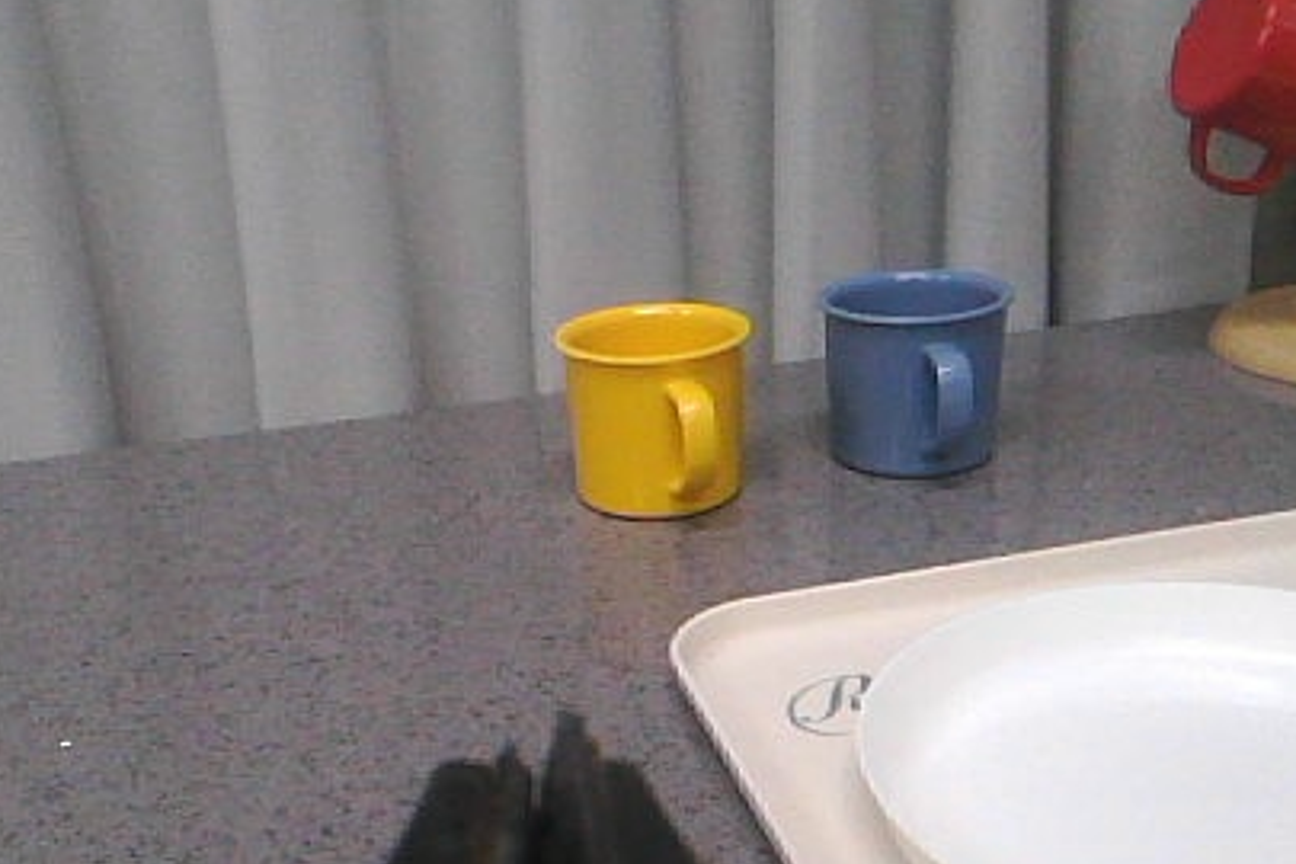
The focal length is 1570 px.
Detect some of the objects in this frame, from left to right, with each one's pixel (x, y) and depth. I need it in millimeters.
1. yellow mug: [654, 392], 604 mm
2. blue mug: [913, 360], 625 mm

